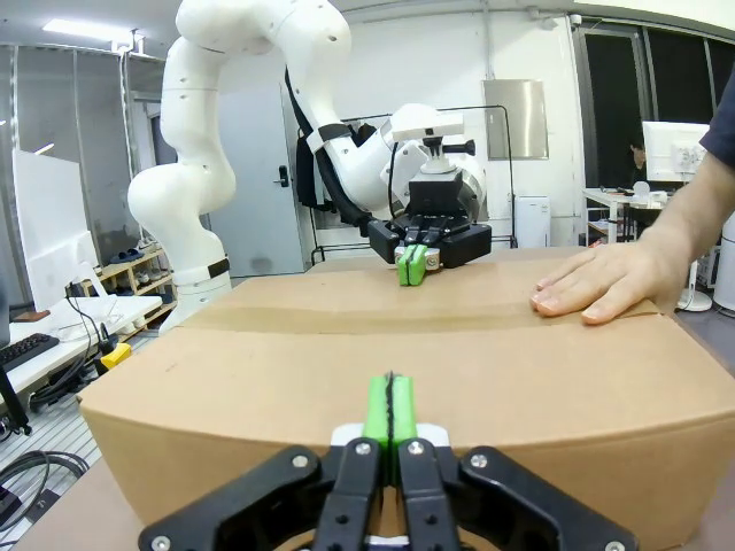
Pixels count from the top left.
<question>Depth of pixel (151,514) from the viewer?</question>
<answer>0.6 ft.</answer>
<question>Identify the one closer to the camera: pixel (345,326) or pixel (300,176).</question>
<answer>Pixel (345,326).</answer>
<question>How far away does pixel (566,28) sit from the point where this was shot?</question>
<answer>10.3 ft.</answer>
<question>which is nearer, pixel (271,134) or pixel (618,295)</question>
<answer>Pixel (618,295).</answer>
